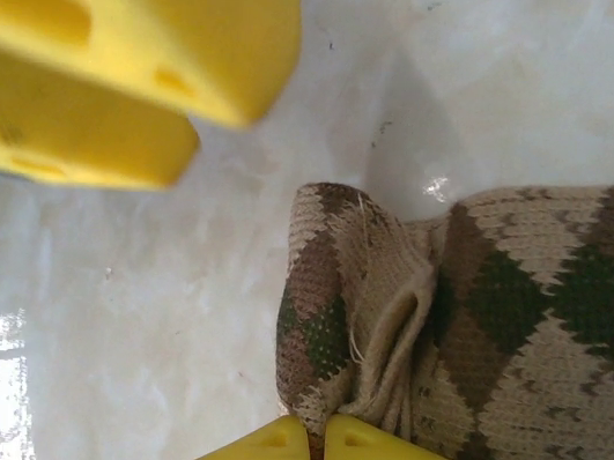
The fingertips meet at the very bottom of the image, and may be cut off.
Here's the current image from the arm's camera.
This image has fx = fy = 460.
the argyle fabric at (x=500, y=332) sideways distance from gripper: Right by 3 centimeters.
